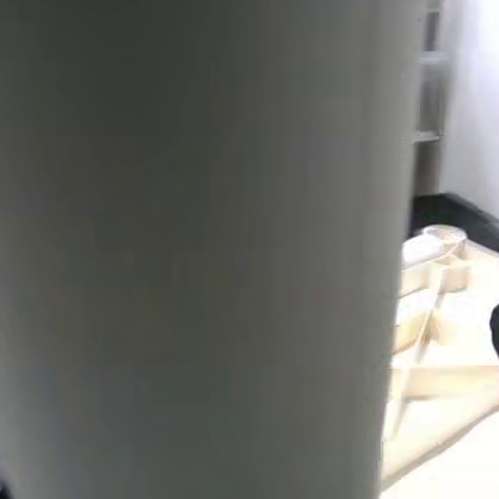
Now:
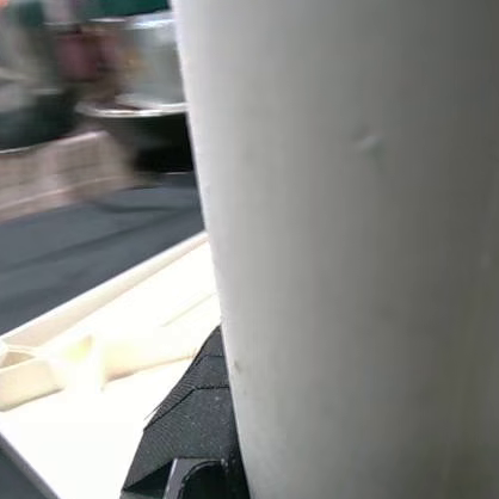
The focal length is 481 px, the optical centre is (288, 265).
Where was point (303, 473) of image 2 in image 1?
out of view
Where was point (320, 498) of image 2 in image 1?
out of view
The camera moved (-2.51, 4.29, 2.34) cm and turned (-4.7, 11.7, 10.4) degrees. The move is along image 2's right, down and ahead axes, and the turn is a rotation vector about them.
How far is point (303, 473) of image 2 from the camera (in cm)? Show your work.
In image 1: out of view, so can't triangulate
Depth ≈ 5.6 cm
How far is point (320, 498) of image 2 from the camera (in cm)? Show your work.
In image 1: out of view, so can't triangulate
Depth ≈ 5.6 cm
